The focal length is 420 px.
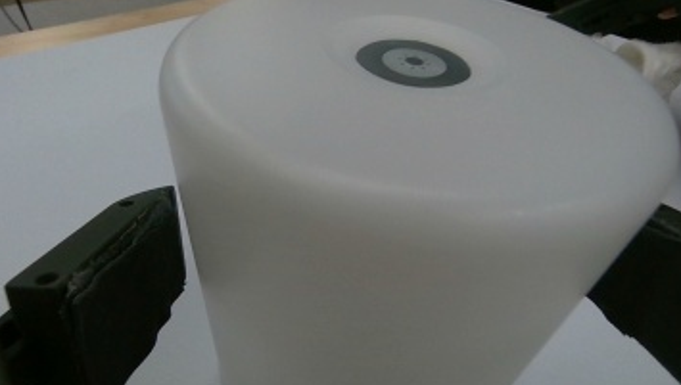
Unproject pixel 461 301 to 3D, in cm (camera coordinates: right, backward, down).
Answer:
(1.5, -5.2, 1.4)

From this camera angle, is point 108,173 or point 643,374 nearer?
point 643,374

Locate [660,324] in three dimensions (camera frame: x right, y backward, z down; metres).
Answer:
(0.057, -0.073, 0.023)

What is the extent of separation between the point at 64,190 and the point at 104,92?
10.0 centimetres

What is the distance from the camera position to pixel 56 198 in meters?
0.202

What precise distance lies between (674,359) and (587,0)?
0.270m

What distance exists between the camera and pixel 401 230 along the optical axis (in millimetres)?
47

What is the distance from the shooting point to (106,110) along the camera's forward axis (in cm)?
26.3

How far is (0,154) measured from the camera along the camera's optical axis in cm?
22.4

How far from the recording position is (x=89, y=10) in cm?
144.8

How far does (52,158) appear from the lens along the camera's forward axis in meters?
0.224

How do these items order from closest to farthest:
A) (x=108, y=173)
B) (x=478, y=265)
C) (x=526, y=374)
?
(x=478, y=265) → (x=526, y=374) → (x=108, y=173)

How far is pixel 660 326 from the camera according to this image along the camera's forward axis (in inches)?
2.90

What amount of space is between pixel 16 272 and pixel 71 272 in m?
0.145

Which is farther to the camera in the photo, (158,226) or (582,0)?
(582,0)

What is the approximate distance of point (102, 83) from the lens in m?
0.287

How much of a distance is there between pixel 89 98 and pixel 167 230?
24.3 cm

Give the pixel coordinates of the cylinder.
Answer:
[411,159]
